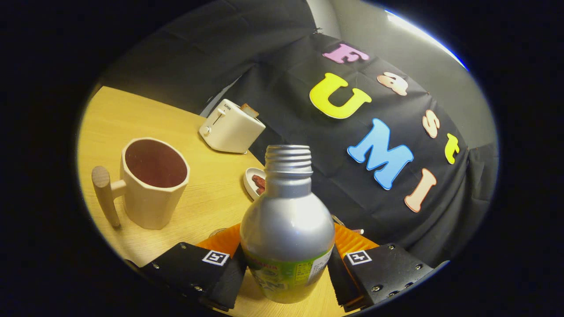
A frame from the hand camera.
Input: From the camera's viewpoint, is the dish near (252, 178) closer in than pixel (297, 137)?
Output: Yes.
Input: Of the two, pixel (166, 203) and pixel (272, 75), which is closest to the camera? Reply in plain English.
Output: Pixel (166, 203) is closer.
Input: How far is pixel (364, 208) from where the picture was taken? Reply in plain English.
Output: About 60.2 cm from the camera.
Input: Compute the depth difference, pixel (396, 180) minus pixel (258, 208). Reply in plain English.
Output: Just about 49.2 cm.
Input: From this vantage point, how far off is pixel (378, 155)? Reply in plain English.
Output: That's 60.4 cm.
Input: In the actual world, pixel (297, 137) is how far from pixel (272, 75)? Reply in plain English.
Output: Around 51.0 cm.
